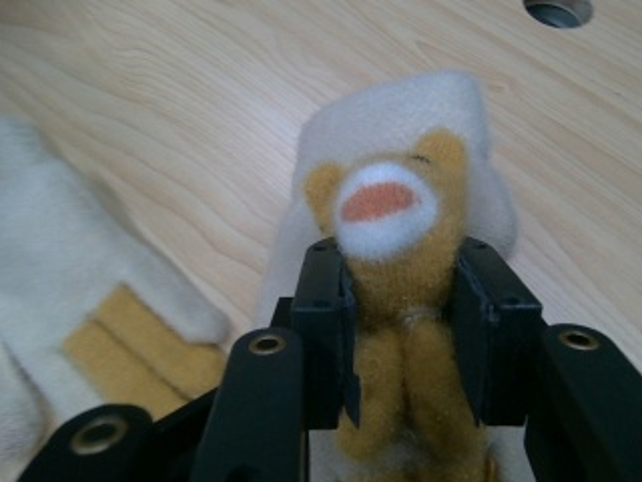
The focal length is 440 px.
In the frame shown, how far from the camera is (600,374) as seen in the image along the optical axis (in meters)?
0.057

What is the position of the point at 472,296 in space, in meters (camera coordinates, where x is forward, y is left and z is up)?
(0.077, -0.027, -0.010)

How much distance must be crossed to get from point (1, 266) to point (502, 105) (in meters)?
0.281

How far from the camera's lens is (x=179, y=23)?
302 millimetres

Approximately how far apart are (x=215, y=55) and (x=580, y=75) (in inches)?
9.30

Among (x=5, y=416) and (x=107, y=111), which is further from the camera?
(x=107, y=111)

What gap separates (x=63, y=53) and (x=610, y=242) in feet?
1.145

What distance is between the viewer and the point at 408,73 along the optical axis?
0.273 metres

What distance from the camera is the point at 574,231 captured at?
0.724 ft

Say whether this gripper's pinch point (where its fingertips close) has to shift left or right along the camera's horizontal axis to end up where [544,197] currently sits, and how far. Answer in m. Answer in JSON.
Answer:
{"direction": "right", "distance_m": 0.105}

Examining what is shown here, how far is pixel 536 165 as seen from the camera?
0.786 ft

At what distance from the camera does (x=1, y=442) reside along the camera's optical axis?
0.628 ft

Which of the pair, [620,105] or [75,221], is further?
[620,105]

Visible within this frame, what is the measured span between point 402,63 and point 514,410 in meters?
0.251

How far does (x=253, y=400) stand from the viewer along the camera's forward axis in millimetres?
56

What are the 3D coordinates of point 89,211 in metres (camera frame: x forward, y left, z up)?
(0.211, 0.107, 0.013)

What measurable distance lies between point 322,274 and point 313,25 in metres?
0.262

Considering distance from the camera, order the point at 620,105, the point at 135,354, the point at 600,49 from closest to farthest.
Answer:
the point at 135,354, the point at 620,105, the point at 600,49

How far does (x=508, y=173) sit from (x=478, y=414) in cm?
19.3

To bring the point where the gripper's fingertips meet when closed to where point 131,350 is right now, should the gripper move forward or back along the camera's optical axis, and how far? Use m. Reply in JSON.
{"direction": "forward", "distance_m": 0.079}

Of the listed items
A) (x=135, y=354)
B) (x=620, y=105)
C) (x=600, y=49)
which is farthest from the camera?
(x=600, y=49)

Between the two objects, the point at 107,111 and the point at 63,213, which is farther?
the point at 107,111

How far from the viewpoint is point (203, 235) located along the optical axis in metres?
0.230

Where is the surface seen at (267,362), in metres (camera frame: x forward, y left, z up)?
(0.064, 0.007, -0.017)

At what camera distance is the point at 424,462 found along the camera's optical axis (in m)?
0.086

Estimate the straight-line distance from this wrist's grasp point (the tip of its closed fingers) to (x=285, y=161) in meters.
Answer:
0.150

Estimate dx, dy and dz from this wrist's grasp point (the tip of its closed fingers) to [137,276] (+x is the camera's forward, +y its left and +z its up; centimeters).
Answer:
(9.1, 10.0, -0.9)
